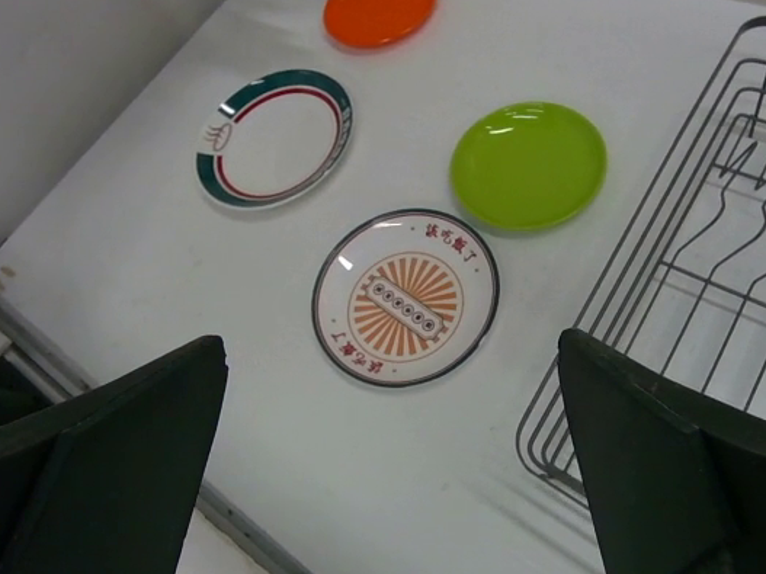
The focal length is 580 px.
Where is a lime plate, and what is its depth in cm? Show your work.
Location: (529, 163)
Edge pixels: (451, 165), (605, 165)
Apparent size = 605 − 451 = 154 px
Physical size ≈ 15.1 cm
Depth = focal length × physical size ÷ apparent size = 580 × 15.1 ÷ 154 = 56.9 cm
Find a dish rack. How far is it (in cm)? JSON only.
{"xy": [733, 288], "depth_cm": 47.4}
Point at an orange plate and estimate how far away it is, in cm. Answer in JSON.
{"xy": [384, 3], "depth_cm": 73.7}
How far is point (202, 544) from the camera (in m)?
0.489
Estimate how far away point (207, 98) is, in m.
0.747
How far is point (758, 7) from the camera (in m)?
0.596
